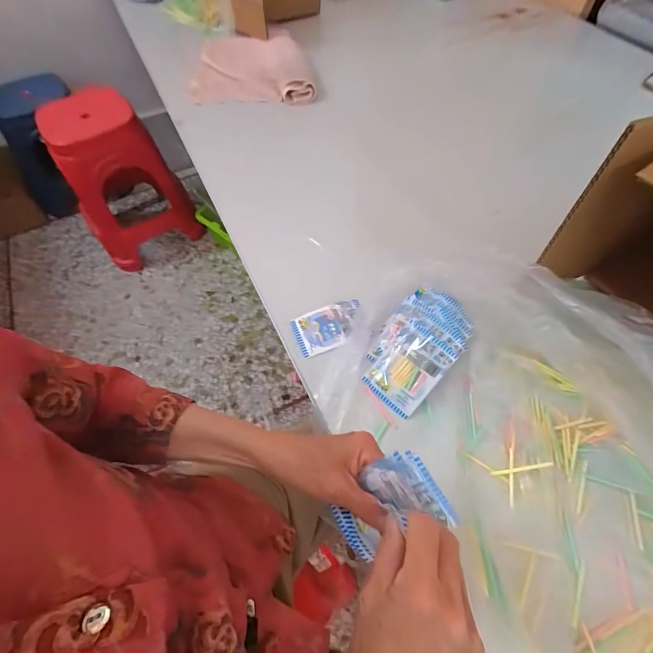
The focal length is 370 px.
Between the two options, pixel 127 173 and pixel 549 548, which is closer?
pixel 549 548

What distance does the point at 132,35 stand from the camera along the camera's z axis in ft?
3.63

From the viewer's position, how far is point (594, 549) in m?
0.39

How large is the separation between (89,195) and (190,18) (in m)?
0.59

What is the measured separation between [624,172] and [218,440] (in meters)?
0.48

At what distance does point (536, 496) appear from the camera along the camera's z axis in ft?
1.34

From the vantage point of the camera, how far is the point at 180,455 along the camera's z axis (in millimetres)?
349

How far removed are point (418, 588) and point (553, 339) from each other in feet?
0.95

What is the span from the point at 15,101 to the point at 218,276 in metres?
0.83

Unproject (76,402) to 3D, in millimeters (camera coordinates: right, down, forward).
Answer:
(-204, 62, 302)

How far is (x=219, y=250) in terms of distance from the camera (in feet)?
4.61

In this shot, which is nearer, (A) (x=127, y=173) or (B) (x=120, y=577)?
(B) (x=120, y=577)

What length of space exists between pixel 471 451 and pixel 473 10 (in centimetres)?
105.7

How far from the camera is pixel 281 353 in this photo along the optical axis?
1220 millimetres

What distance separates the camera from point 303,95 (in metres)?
0.77

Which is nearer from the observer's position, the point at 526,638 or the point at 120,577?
the point at 120,577

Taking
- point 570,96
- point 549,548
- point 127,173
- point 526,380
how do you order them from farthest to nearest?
1. point 127,173
2. point 570,96
3. point 526,380
4. point 549,548

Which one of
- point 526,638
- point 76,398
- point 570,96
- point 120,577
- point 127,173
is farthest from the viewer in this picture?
point 127,173

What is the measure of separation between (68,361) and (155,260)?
1.19 meters

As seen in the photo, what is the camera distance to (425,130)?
1020mm

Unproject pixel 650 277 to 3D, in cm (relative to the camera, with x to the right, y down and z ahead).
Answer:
(47.7, -7.2, 54.3)

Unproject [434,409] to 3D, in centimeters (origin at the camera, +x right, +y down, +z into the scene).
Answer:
(13.4, 10.2, 45.8)

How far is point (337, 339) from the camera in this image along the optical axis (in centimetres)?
51.9
